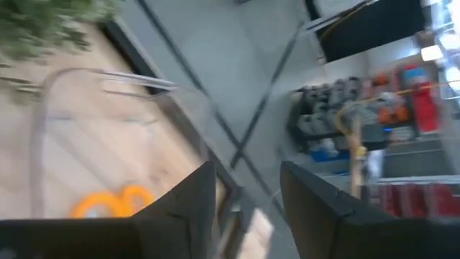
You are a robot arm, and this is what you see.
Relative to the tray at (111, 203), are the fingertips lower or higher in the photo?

In the photo, the fingertips appear higher than the tray at (111, 203).

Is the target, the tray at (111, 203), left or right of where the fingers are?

Should be left.

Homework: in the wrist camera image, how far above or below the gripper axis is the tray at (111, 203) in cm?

Moving 11.6 centimetres down aligns it.

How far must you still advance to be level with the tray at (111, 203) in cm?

The tray at (111, 203) is 12.4 centimetres ahead.

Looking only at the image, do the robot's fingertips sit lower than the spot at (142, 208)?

No.

